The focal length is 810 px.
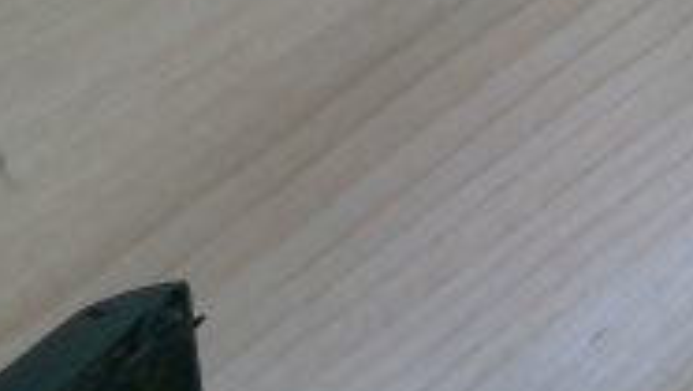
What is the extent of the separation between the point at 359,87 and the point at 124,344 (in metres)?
0.121

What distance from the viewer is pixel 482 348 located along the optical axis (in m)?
0.158

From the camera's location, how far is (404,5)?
7.95 inches

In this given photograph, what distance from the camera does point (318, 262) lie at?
6.92 inches

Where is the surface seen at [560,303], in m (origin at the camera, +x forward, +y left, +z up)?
(0.158, -0.043, -0.022)

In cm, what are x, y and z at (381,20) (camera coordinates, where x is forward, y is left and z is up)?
(20.1, -0.9, 4.2)

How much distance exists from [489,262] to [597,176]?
0.098ft

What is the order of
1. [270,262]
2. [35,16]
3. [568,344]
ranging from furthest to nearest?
[35,16]
[270,262]
[568,344]

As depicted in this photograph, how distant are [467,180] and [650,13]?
6.0cm

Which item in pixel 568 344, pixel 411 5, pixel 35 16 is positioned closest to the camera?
pixel 568 344

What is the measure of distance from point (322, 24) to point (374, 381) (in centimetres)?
9.1

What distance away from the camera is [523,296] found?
160 mm

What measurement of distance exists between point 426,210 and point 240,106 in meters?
0.054

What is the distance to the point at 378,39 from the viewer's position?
19.9cm

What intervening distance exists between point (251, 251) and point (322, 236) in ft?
0.052

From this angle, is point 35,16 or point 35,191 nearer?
point 35,191

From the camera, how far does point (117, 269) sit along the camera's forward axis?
188 mm

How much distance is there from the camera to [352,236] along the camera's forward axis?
177 mm

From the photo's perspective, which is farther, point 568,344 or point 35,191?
point 35,191

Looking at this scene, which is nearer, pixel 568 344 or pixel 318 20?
pixel 568 344

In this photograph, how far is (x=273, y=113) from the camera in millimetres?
196

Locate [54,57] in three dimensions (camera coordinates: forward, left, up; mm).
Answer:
(220, 72, 34)

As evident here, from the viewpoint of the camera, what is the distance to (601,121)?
0.571 ft
